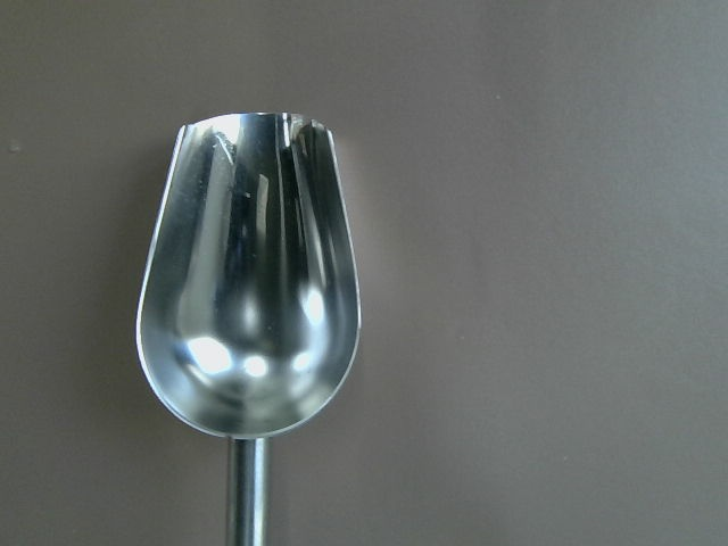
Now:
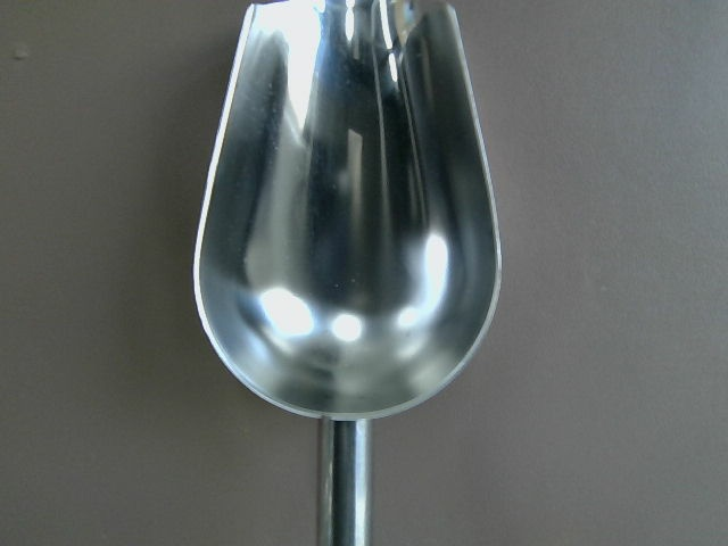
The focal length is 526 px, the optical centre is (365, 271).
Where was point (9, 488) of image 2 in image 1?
out of view
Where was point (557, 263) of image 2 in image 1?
[426, 316]
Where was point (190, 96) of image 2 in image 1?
[143, 183]
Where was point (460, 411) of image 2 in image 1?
[353, 432]
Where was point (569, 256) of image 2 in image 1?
[435, 311]
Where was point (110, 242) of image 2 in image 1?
[80, 295]
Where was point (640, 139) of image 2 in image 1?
[487, 222]
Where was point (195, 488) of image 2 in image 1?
[144, 492]
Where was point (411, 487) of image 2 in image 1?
[315, 493]
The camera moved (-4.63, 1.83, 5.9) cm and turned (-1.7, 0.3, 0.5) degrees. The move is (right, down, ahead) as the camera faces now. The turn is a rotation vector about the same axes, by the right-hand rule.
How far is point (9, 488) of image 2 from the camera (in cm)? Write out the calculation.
In image 1: out of view, so can't triangulate
Depth ≈ 23.8 cm
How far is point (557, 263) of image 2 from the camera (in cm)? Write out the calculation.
In image 1: (426, 316)
Lens distortion: small
Corrected for the turn = (426, 316) rotated by (1.7, -0.3, -0.5) degrees = (423, 300)
Parallax in x = 423 - 557 = -134 px
Pixels from centre = 423 - 365 = 58 px
Depth = (focal length · move right - pixels from centre · move ahead) / parallax = (526 · (-4.63) - 58 · 5.9) / (-134) = (-2435.38 - 342.2) / (-134) = -2777.58 / (-134) = 20.7 cm
